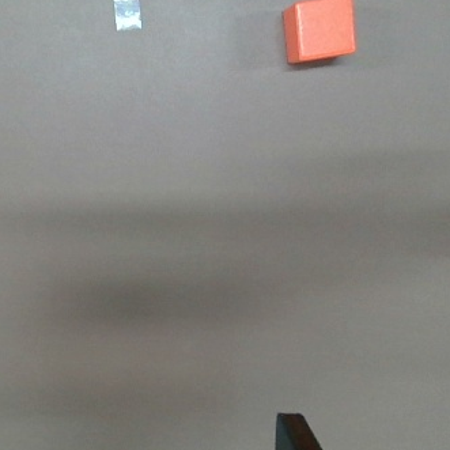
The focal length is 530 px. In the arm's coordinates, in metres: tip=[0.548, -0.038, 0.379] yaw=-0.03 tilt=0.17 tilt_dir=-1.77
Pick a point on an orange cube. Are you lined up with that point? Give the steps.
Orange cube: pixel (318, 23)
Going straight down, the gripper lands at: (155, 190)
Offset right in the picture ≈ 0.146 m
Offset up in the picture ≈ 0.153 m
Picture right, in the arm's axes = (cos(yaw), sin(yaw)) = (cos(-0.03), sin(-0.03)) = (1.000, -0.030)
Picture up, in the arm's axes = (-sin(yaw), cos(yaw)) = (0.030, 1.000)
Move = offset right × picture right + offset up × picture up = 0.146 × (1.000, -0.030) + 0.153 × (0.030, 1.000) = (0.151, 0.149) m
New position = tip + move = (0.548, -0.038) + (0.151, 0.149) = (0.699, 0.111) m
Length of the move = √(0.151² + 0.149²) = 0.212 m
Lined up (within 0.02 m)? 0.212 ≥ 0.02, so no
